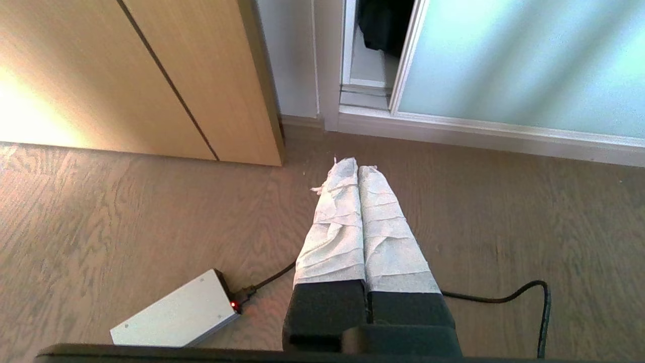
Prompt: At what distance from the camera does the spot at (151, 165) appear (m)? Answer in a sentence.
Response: Measured from the camera, the spot at (151, 165) is 0.823 m away.

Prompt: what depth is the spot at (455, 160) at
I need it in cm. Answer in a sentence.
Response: The z-distance from the camera to the spot at (455, 160) is 82.5 cm.

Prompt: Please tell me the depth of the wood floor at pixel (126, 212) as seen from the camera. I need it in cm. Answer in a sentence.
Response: Seen from the camera, the wood floor at pixel (126, 212) lies at a depth of 77.4 cm.

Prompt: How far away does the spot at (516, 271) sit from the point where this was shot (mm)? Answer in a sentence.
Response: The z-distance from the camera to the spot at (516, 271) is 703 mm.

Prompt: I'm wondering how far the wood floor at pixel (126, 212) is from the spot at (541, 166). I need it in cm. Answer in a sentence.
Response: From the spot at (541, 166) to the wood floor at pixel (126, 212) it is 103.0 cm.

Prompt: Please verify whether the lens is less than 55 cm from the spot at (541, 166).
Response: no

